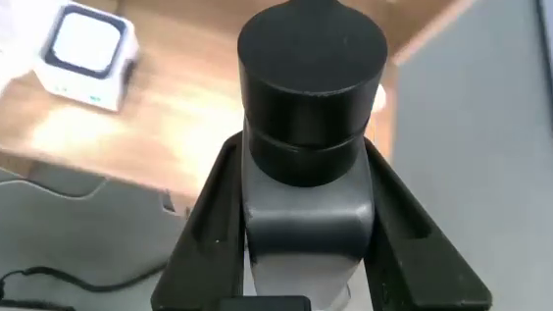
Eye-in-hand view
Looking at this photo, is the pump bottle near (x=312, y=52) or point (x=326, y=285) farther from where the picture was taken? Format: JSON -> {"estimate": "point (x=326, y=285)"}
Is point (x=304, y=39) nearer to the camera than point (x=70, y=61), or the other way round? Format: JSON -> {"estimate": "point (x=304, y=39)"}
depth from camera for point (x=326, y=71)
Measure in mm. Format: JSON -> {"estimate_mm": 66}
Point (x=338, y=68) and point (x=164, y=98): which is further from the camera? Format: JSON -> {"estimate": "point (x=164, y=98)"}
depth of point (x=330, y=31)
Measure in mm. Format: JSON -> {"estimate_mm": 72}
